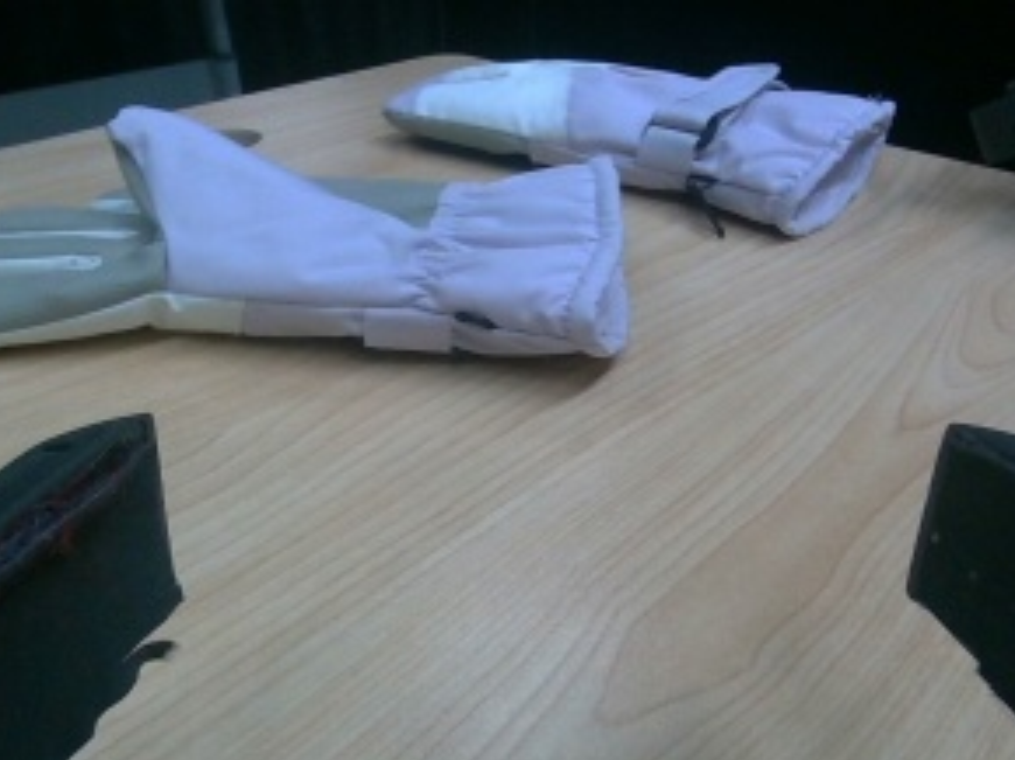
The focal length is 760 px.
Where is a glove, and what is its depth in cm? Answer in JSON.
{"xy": [743, 141], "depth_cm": 31.2}
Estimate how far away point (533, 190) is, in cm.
25.9
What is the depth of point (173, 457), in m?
0.21
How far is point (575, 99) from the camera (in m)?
0.35
